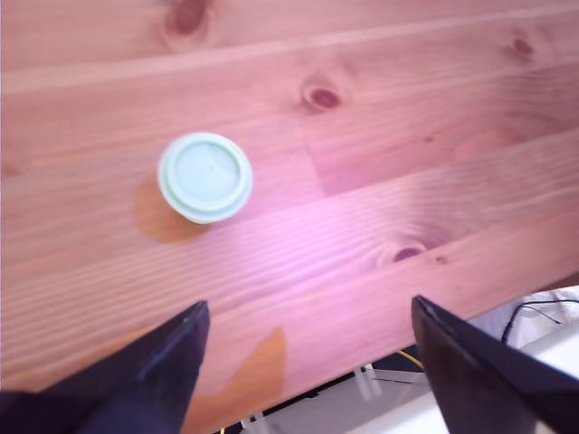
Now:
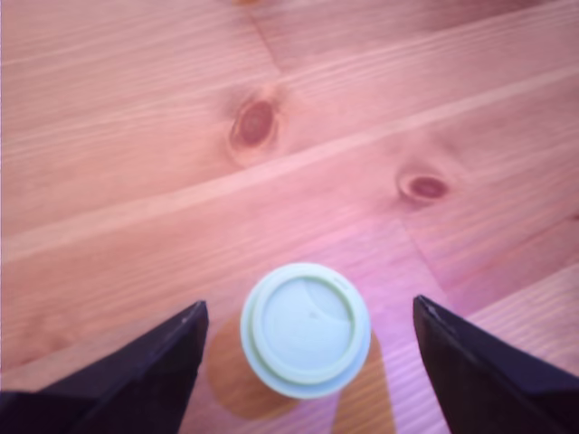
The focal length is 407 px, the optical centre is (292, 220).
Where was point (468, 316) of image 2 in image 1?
[332, 196]
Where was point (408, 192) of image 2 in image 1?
[309, 99]
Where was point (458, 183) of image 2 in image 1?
[348, 99]
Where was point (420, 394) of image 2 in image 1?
[286, 243]
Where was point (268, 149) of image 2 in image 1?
[198, 40]
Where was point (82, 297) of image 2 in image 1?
[30, 139]
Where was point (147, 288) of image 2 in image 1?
[85, 140]
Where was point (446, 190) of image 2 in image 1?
[338, 103]
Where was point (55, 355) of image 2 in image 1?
[7, 180]
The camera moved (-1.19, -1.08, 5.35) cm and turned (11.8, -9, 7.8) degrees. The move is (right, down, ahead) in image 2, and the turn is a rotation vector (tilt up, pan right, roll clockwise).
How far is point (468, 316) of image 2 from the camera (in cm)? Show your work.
Same point in image 1: (332, 196)
Lens distortion: small
Corrected for the turn = (332, 196) rotated by (-11.8, 9, -7.8) degrees = (401, 271)
Parallax in x = 401 - 468 = -67 px
Pixels from centre = 401 - 292 = 109 px
Depth = (focal length * move right - pixels from centre * move ahead) / parallax = (407 * (-1.19) - 109 * 5.35) / (-67) = (-484.33 - 583.15) / (-67) = -1067.48 / (-67) = 15.9 cm
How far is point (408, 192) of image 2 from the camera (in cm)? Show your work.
Same point in image 1: (309, 99)
Lens distortion: small
Corrected for the turn = (309, 99) rotated by (-11.8, 9, -7.8) degrees = (361, 179)
Parallax in x = 361 - 408 = -47 px
Pixels from centre = 361 - 292 = 69 px
Depth = (focal length * move right - pixels from centre * move ahead) / parallax = (407 * (-1.19) - 69 * 5.35) / (-47) = (-484.33 - 369.15) / (-47) = -853.48 / (-47) = 18.2 cm
